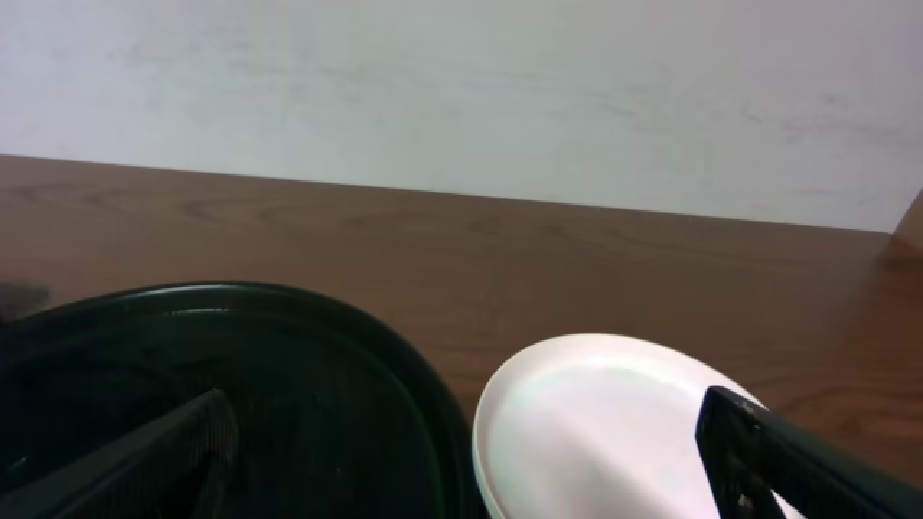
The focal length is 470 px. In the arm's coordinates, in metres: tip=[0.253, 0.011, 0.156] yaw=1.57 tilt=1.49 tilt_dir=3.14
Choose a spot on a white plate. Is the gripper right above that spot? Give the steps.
White plate: at (584, 449)
Going straight down, the gripper lands: below the image
Gap right in the image: about 0.085 m
Gap up in the image: about 0.128 m
Image right, in the arm's axes = (cos(yaw), sin(yaw)) = (cos(1.57), sin(1.57)) = (0.001, 1.000)
Image up, in the arm's axes = (-sin(yaw), cos(yaw)) = (-1.000, 0.001)
Move = gap right * image right + gap up * image up = 0.085 * (0.001, 1.000) + 0.128 * (-1.000, 0.001) = (-0.128, 0.085) m
New position = tip + move = (0.253, 0.011) + (-0.128, 0.085) = (0.125, 0.096) m
Distance to move = sqrt((-0.128)^2 + 0.085^2) = 0.154 m
Lined up (within 0.02 m)? 0.154 >= 0.02, so no
